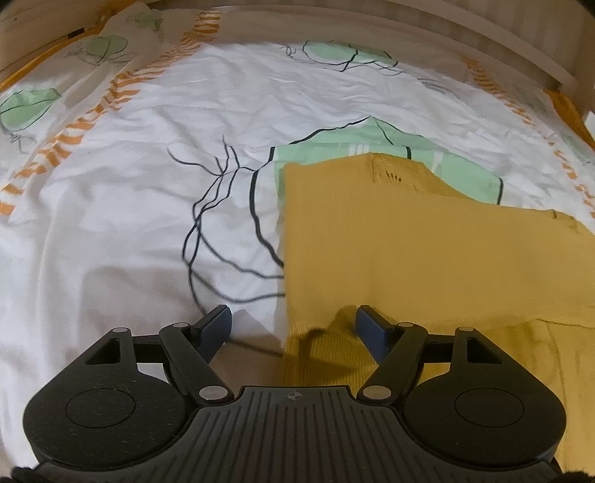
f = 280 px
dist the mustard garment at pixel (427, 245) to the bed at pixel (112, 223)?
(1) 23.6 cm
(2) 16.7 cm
(1)
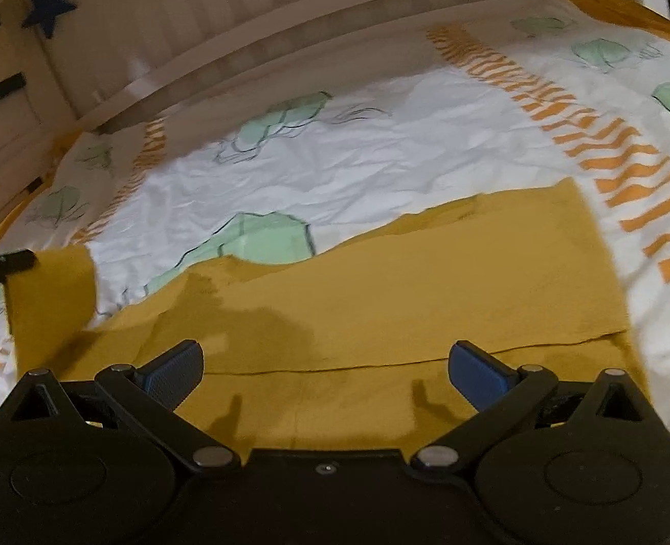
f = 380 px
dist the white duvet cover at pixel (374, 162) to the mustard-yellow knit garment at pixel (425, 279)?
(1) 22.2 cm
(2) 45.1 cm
(1)
